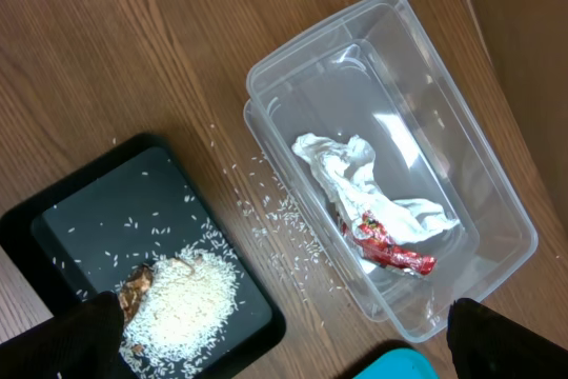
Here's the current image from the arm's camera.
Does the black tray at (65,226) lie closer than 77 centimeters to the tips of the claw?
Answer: Yes
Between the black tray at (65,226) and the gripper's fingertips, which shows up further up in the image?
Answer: The black tray at (65,226)
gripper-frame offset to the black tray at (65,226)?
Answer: Left: 24.2 centimeters, down: 12.5 centimeters and forward: 24.3 centimeters
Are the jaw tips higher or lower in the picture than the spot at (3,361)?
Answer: Higher
